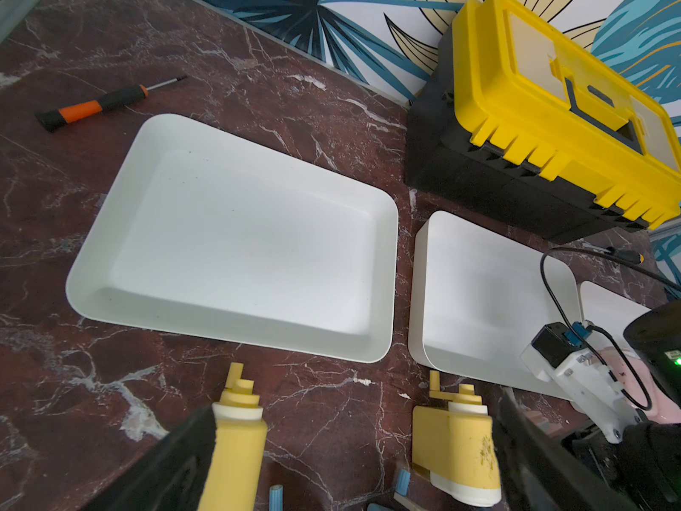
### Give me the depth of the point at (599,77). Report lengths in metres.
About 0.339 metres.

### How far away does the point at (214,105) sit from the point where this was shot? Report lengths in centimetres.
Roughly 34.9 centimetres from the viewpoint.

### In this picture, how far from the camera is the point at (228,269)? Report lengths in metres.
The point at (228,269) sits about 0.294 metres away.

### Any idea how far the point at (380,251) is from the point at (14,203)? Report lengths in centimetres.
I'd say 33.9 centimetres.

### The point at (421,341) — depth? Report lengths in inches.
I'd say 12.0 inches.

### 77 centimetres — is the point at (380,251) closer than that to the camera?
Yep.

